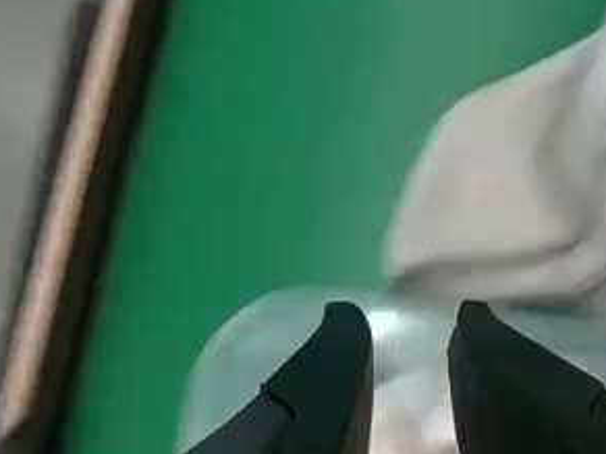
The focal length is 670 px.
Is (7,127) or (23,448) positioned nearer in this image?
(23,448)

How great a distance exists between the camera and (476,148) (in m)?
0.357

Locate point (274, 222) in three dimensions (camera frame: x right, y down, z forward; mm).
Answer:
(-16, -2, 394)

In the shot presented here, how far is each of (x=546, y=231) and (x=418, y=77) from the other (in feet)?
0.406

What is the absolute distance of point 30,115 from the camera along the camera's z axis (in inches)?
58.59

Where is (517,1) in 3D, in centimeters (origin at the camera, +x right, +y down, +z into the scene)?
(12.6, -13.2, 38.5)

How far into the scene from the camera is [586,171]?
320 mm

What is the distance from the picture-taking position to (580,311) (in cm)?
32.8

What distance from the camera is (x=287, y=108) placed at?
40.8 centimetres

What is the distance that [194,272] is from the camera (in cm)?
40.1

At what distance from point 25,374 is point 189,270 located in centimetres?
11.1

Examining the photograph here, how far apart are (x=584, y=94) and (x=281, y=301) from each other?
0.643 feet

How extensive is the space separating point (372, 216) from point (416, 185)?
1.23 inches

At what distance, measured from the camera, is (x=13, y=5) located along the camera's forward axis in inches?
61.72

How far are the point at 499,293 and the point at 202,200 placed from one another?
182 millimetres

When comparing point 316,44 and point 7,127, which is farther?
point 7,127

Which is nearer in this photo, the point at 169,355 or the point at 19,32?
the point at 169,355

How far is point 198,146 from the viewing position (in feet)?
1.372

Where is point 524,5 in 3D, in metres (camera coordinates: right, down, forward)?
(0.129, -0.130, 0.383)

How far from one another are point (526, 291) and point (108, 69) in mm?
285

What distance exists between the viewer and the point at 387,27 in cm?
40.3
